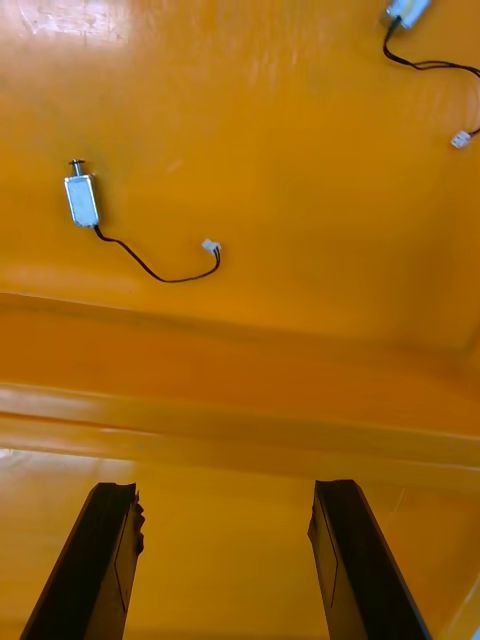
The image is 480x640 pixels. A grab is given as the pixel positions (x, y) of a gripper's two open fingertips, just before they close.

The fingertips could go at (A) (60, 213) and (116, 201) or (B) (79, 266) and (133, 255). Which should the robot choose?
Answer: A

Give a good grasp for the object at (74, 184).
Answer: [[48, 195], [123, 191]]

